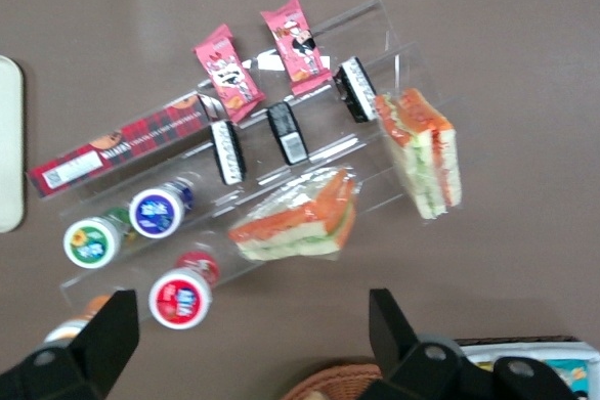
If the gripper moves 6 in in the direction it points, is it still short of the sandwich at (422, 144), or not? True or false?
true

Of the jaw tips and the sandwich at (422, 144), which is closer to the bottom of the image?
the jaw tips

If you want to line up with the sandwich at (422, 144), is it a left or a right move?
right

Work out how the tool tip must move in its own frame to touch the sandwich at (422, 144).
5.2 in right, then 1.6 in up, then 7.9 in forward

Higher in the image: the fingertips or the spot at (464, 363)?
the fingertips

